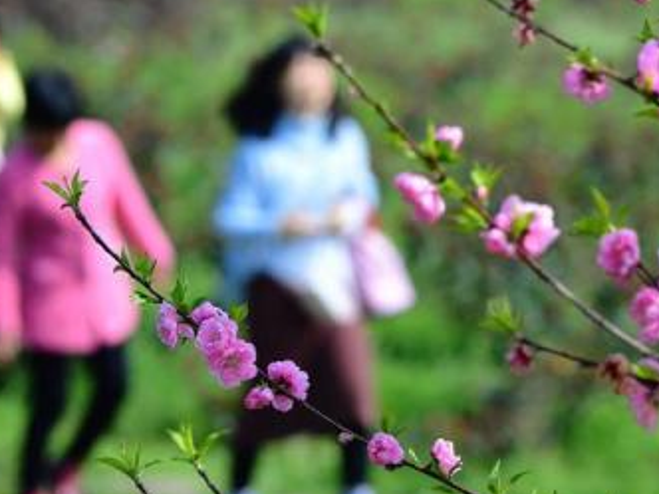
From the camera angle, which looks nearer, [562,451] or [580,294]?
[562,451]

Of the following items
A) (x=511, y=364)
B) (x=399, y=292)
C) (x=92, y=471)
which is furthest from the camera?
(x=92, y=471)

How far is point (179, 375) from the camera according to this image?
17.5 m

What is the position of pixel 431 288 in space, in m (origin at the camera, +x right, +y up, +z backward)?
(0.52, -0.21, -19.46)

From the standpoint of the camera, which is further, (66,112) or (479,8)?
(479,8)

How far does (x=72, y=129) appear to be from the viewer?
13897 mm

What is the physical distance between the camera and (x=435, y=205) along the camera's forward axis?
4.21m

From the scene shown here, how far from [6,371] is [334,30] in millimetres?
10396

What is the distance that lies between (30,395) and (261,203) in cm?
175

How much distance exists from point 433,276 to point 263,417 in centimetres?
636

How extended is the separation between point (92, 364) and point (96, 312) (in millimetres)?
331

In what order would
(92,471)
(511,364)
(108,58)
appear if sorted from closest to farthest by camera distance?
(511,364) < (92,471) < (108,58)

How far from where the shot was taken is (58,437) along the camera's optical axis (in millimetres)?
17878

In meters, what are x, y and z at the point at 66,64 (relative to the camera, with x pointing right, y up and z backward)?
(-1.90, 1.32, -27.51)

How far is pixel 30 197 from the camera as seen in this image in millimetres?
13694

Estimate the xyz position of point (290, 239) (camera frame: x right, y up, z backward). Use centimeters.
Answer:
(-13, 3, -1312)

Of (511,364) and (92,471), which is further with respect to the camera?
(92,471)

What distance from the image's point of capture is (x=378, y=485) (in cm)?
1526

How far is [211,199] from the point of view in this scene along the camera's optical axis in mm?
22197

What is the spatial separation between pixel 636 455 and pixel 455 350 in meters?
2.83

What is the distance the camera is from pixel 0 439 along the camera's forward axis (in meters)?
16.9

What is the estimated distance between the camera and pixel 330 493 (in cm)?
1516

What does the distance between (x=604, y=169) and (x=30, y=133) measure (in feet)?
28.2
